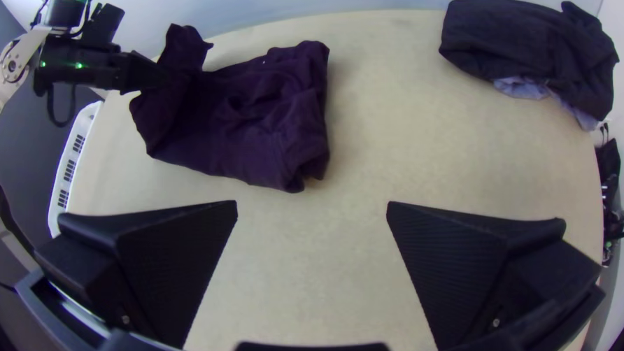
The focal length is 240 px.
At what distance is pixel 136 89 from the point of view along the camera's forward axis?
209mm

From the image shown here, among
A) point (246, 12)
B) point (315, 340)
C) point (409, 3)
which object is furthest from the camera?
point (246, 12)

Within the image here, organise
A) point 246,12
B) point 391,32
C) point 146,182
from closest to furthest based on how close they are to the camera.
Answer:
point 391,32, point 146,182, point 246,12

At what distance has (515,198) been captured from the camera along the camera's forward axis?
0.642 ft

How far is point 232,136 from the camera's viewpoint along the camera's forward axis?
0.29m

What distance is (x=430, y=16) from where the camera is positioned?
0.30 metres

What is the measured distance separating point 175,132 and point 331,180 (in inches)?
9.79

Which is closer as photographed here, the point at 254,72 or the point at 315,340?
the point at 315,340

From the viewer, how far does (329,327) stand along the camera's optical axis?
0.22m

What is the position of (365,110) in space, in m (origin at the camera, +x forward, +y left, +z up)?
(0.282, -0.066, 0.079)

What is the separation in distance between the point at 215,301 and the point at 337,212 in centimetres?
19.4

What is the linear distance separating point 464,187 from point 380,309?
15.4 cm

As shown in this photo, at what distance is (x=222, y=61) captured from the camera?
39.9 centimetres

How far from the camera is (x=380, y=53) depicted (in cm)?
30.3

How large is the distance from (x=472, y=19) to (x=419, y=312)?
0.35 m

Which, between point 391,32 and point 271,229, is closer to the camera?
point 271,229

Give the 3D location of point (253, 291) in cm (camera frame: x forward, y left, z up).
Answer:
(25.1, 6.7, -13.6)

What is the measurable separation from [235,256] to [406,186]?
0.21 m

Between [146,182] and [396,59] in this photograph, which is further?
[146,182]

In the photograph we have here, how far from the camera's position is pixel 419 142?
0.822 ft

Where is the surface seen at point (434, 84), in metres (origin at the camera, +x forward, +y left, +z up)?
(0.265, -0.158, 0.113)

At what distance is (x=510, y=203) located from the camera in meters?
0.20

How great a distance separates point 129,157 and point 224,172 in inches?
11.38
